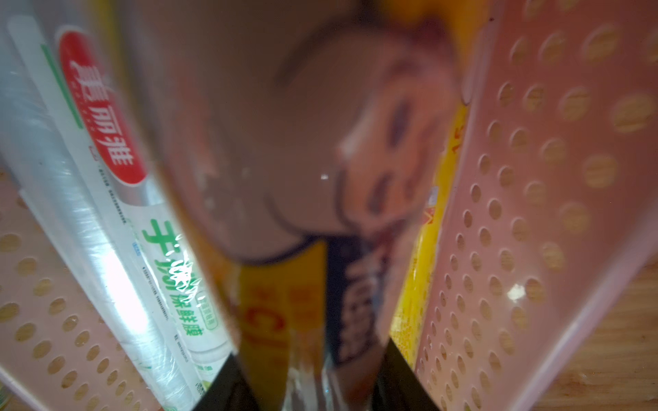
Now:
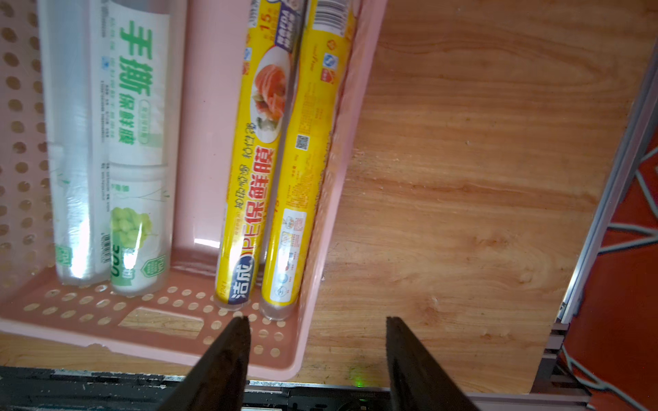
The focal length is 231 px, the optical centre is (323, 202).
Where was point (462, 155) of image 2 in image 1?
out of view
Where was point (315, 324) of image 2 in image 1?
hidden
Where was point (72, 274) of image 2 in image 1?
out of view
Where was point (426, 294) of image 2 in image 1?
[569, 371]
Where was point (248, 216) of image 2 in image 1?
hidden
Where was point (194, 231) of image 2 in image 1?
hidden
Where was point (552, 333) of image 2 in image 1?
out of view
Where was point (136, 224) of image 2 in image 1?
hidden
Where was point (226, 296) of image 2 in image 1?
out of view
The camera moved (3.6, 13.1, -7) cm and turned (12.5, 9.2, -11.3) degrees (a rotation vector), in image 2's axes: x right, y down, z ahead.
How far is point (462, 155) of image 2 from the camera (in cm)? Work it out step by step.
In image 1: out of view, so can't triangulate
Depth ≈ 23.7 cm
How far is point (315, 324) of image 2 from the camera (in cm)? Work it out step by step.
In image 1: hidden, so can't triangulate
Depth ≈ 28.3 cm
